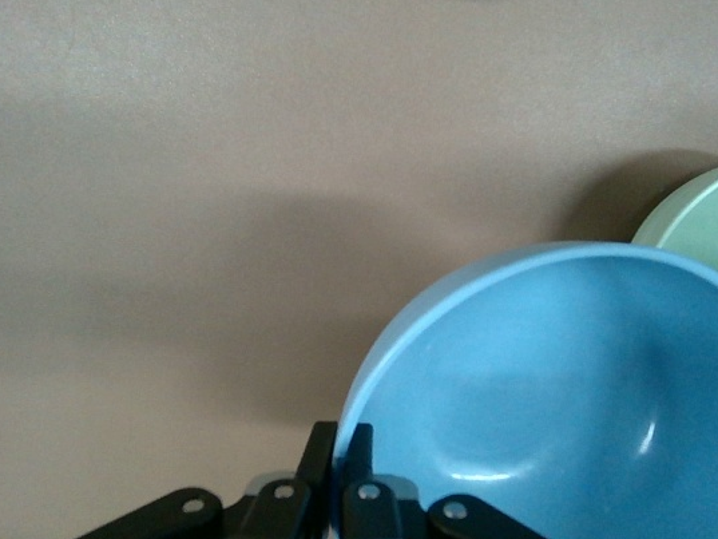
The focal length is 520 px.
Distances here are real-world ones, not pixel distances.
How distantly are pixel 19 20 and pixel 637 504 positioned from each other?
1.078 feet

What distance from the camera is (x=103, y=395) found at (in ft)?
0.99

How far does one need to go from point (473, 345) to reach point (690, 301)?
0.07 meters

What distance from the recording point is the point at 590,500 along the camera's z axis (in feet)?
0.57

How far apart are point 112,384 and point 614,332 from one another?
265mm

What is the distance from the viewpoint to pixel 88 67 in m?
0.25

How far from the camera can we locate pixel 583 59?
25.4 cm

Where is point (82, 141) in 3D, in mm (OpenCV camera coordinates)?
(-139, -64, 263)

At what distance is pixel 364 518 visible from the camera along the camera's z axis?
106 millimetres

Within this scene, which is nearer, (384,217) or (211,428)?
(384,217)

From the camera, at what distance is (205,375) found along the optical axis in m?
0.30

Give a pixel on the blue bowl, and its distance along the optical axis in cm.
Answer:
(583,405), 17.9 cm

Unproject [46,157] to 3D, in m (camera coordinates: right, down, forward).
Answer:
(-0.158, -0.057, 0.265)

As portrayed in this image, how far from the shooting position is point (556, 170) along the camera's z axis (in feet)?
0.88

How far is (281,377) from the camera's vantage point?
0.982 feet

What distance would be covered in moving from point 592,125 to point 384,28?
116mm

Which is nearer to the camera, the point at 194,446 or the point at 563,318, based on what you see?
the point at 563,318

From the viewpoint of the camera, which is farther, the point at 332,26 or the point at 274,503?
the point at 332,26
